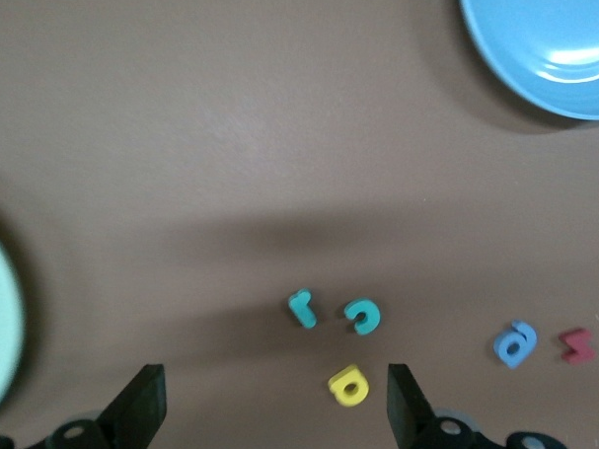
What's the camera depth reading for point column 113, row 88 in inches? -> About 9.7 inches
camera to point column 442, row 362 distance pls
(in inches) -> About 11.4 inches
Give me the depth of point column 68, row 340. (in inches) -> About 10.3 inches
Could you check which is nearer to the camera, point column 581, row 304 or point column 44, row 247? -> Point column 44, row 247
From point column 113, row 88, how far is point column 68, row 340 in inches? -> About 6.8 inches
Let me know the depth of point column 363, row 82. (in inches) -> About 10.3 inches
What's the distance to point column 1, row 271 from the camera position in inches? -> About 9.2 inches
